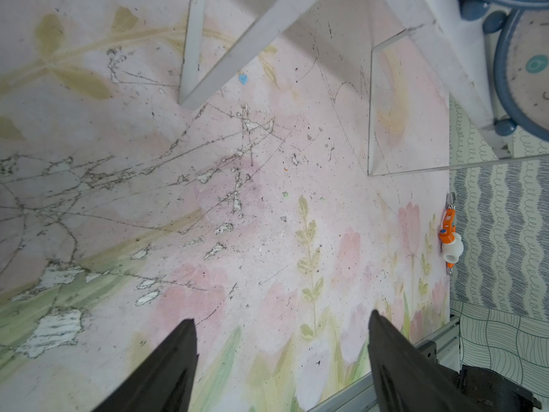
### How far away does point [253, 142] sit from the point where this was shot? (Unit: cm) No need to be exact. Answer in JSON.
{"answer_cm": 23}

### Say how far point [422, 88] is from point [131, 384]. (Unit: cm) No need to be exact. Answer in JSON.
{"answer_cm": 66}

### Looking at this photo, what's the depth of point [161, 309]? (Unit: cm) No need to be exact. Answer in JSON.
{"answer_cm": 18}

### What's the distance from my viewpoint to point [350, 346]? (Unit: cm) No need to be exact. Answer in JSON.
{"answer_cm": 32}

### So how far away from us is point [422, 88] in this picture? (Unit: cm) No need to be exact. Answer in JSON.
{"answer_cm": 51}

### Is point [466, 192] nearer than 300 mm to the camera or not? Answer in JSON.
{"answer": false}

